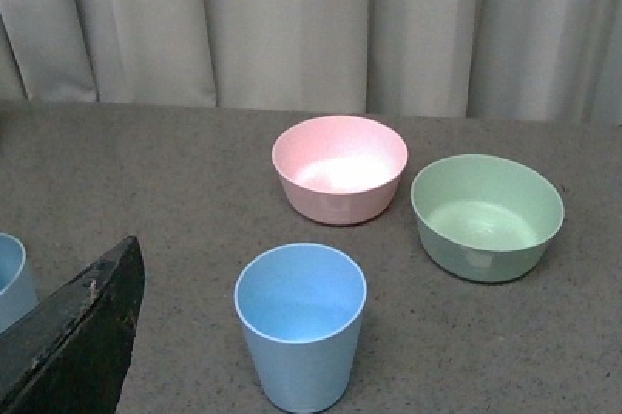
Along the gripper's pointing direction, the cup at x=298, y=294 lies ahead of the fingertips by 22 centimetres.
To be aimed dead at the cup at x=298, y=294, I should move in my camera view down.
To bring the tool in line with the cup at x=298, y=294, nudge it left.
